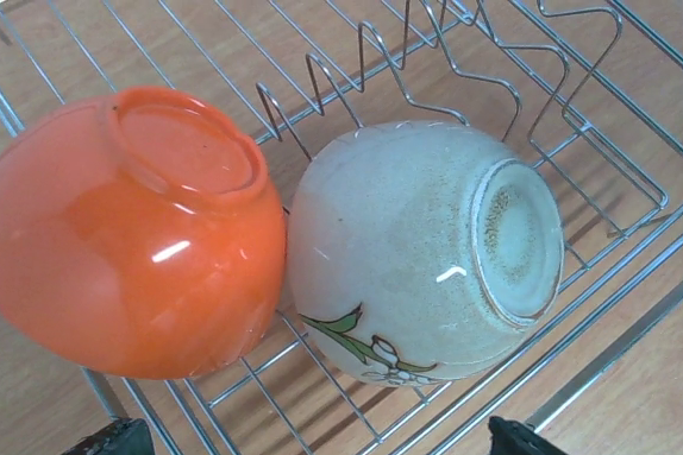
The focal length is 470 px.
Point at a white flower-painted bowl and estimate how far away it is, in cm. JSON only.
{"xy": [425, 264], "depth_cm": 15.1}
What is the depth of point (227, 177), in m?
0.16
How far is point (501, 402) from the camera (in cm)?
25.0
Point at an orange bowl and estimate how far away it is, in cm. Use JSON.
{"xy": [125, 226], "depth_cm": 13.8}
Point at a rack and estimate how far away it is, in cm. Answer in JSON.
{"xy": [313, 88], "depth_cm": 31.8}
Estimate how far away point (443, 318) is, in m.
0.15
